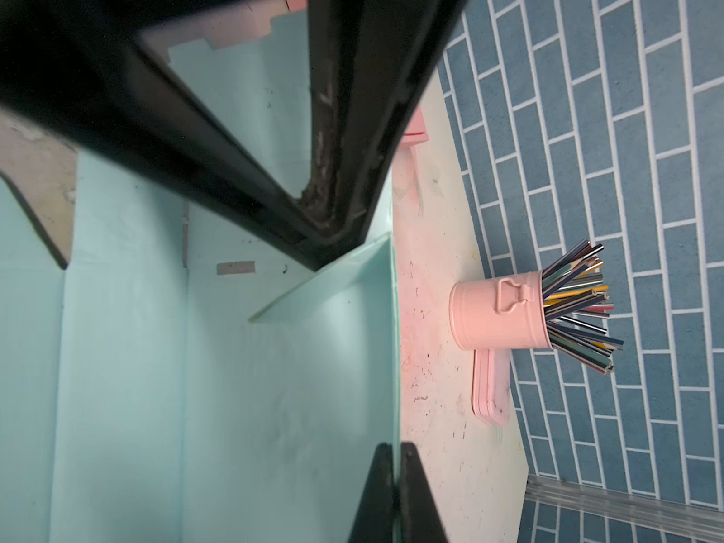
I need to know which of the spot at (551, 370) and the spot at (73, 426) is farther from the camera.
spot at (551, 370)
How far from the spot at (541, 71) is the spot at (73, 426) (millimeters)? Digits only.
597
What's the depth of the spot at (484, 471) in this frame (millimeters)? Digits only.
425
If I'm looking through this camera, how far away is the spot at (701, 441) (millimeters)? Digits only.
438
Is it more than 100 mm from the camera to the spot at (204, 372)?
Yes.
